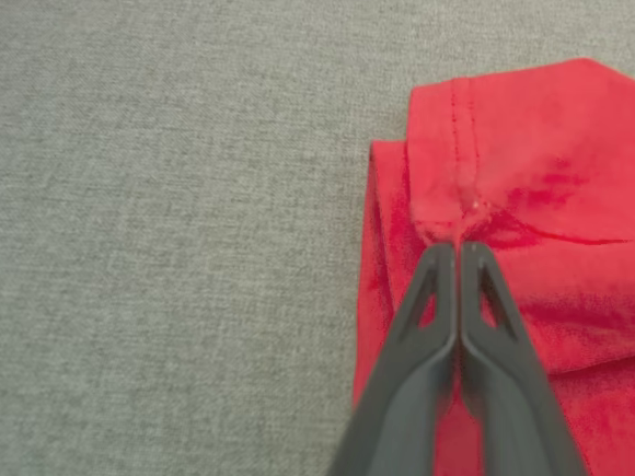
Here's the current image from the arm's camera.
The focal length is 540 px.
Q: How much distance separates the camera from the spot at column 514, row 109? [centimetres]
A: 15.7
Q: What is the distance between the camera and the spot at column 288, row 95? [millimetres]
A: 173
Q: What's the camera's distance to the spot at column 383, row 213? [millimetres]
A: 140
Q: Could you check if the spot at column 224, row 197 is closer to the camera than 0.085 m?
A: no
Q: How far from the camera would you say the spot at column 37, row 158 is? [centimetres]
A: 16.2
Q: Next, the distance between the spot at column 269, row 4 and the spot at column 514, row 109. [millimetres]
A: 101
